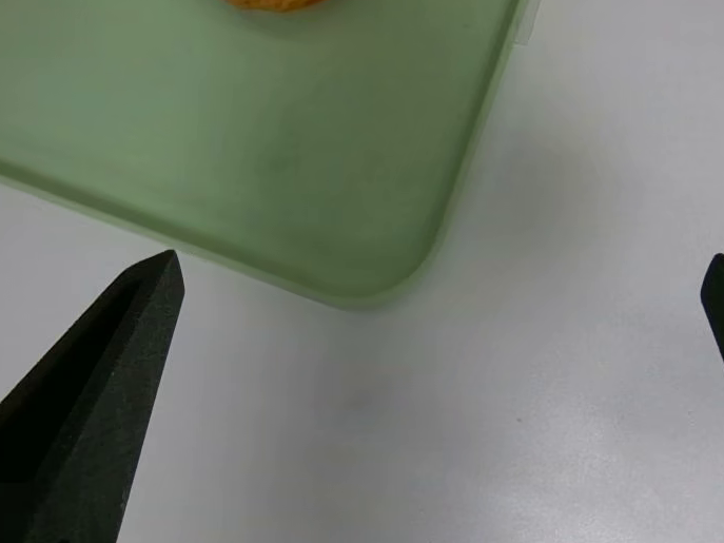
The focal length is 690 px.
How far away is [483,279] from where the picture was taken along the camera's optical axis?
0.822 feet

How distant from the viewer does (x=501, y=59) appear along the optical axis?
0.25 meters

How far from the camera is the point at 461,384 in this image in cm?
25.1

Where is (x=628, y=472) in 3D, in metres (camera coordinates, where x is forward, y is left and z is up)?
(0.241, -0.096, -0.073)

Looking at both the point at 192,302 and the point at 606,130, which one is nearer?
the point at 606,130

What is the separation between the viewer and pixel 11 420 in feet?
0.26

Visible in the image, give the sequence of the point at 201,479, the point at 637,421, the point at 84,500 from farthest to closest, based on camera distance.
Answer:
1. the point at 201,479
2. the point at 637,421
3. the point at 84,500

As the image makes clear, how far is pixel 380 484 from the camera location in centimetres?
25.6

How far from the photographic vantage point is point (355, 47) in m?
0.26

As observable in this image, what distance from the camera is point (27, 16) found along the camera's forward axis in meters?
0.28

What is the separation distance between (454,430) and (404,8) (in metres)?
0.16

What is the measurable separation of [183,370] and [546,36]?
0.608 feet

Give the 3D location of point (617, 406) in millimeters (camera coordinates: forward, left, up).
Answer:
(242, -92, -49)

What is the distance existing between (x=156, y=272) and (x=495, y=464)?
0.577ft

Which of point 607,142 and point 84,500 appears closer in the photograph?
point 84,500

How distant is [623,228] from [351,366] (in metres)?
0.11

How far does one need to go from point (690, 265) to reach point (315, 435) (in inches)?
5.93

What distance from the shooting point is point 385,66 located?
25.6cm

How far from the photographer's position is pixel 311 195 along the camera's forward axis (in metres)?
0.26

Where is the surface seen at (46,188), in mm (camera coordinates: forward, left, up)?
(278, 126, 33)

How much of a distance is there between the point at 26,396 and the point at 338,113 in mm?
194

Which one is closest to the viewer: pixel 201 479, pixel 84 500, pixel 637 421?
pixel 84 500
